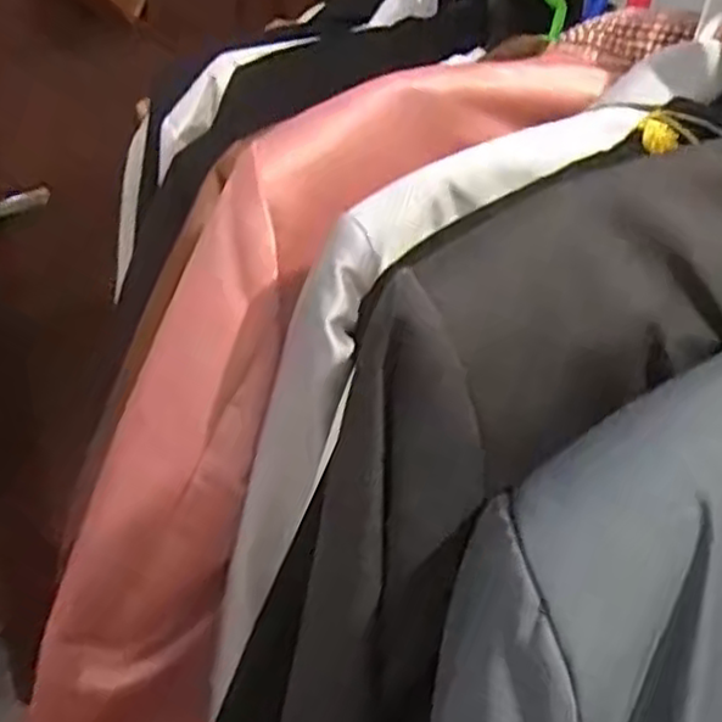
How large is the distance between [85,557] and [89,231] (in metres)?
1.074

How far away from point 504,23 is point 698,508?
459mm

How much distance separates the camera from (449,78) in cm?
44.9

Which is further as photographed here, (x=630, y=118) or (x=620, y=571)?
(x=630, y=118)

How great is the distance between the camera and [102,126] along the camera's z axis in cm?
141.3

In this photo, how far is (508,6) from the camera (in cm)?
60.7

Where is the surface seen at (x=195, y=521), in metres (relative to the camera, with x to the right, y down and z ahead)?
(-0.096, 0.093, 0.482)

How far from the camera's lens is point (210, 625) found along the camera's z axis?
54.3 centimetres

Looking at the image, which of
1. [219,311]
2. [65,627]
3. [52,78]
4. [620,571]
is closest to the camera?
[620,571]

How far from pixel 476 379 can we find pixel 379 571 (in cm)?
8.8

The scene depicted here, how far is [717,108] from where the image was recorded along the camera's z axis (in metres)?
0.397

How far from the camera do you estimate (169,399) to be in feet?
1.556

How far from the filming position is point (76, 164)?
140.4 cm

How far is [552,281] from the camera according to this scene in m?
0.314

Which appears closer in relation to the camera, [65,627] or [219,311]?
[219,311]

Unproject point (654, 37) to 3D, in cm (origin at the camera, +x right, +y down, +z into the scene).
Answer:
(16.1, -17.8, 45.2)

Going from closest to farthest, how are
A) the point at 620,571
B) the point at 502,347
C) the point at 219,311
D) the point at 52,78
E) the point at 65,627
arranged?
the point at 620,571 < the point at 502,347 < the point at 219,311 < the point at 65,627 < the point at 52,78

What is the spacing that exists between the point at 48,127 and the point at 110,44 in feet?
0.585

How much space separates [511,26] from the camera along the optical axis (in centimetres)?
61.3

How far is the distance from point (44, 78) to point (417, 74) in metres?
1.057

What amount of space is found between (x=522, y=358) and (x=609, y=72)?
0.741ft

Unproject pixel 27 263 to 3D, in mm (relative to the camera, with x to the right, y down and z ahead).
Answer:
(-566, -165, 1406)

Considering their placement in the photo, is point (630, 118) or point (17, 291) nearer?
point (630, 118)
